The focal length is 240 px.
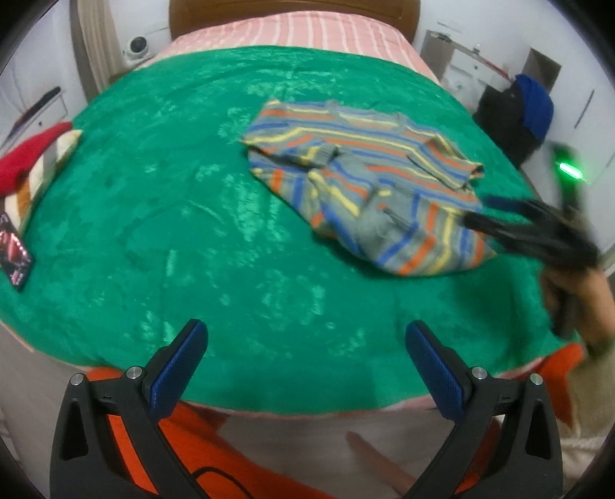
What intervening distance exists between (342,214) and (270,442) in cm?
67.6

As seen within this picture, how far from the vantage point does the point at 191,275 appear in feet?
0.71

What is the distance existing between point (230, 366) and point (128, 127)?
51.3 cm

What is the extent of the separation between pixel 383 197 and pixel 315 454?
0.70 meters

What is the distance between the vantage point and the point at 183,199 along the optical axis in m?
0.26

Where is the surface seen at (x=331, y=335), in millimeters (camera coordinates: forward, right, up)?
(203, 23, -73)

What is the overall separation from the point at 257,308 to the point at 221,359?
57 mm

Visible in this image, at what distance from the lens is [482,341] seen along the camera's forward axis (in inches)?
8.28

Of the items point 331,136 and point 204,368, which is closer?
point 204,368

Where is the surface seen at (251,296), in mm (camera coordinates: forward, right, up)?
(213, -49, -39)

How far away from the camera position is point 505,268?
10.44 inches

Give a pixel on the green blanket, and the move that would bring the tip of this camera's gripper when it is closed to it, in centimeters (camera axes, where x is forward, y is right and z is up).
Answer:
(191, 230), offset (11.1, -12.3, 6.0)

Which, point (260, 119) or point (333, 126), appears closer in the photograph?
point (260, 119)

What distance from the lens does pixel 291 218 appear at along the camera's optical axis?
25.9 centimetres

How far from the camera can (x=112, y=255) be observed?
214 mm

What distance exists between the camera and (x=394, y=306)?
221mm

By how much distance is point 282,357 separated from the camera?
0.19 metres

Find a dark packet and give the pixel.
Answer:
[15, 257]

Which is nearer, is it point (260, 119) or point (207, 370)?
point (207, 370)

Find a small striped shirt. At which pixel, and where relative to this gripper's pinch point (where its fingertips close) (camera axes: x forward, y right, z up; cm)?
(365, 180), offset (13.1, 7.0, 11.9)
